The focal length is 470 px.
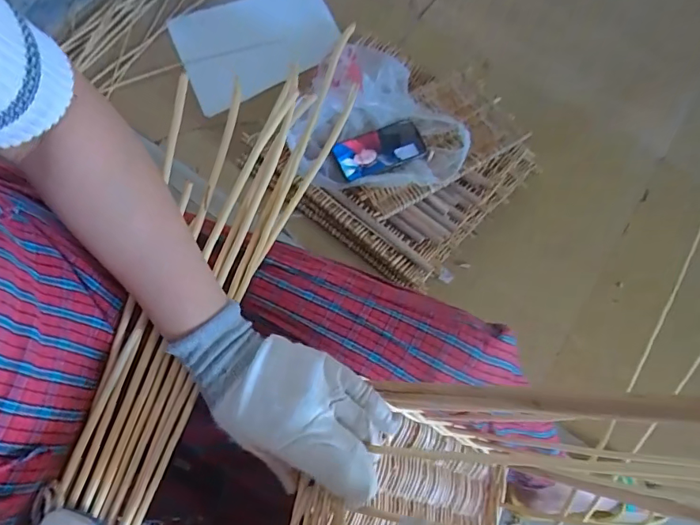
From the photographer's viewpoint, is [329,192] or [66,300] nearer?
[66,300]

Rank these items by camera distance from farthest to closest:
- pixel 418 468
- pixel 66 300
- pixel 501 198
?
pixel 501 198
pixel 418 468
pixel 66 300

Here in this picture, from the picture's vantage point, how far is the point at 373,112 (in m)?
0.779

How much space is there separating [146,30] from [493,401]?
0.997 meters

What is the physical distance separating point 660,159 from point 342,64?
0.674 m

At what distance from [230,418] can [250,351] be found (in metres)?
0.050

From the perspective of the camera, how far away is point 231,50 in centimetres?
99.0

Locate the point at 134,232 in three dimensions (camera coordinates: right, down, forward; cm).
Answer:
(-15.5, -2.2, 32.8)

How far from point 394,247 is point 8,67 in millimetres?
606

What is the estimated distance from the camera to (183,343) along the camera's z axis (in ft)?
1.114

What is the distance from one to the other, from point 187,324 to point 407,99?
0.619 m

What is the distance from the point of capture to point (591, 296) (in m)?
0.861

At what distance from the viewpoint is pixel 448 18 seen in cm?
105.0

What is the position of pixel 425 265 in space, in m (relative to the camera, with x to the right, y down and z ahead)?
(0.124, 0.005, 0.778)

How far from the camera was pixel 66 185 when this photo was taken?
12.42 inches

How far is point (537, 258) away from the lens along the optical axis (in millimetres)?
879

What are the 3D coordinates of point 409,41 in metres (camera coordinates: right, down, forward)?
(0.139, -0.525, 1.115)

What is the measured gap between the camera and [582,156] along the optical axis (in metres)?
0.983

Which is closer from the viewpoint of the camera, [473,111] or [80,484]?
[80,484]

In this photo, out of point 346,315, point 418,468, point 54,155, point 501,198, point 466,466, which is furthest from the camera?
point 501,198

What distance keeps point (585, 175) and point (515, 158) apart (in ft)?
0.630

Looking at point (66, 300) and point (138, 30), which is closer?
point (66, 300)

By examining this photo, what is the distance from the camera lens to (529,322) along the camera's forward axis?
86.0 cm
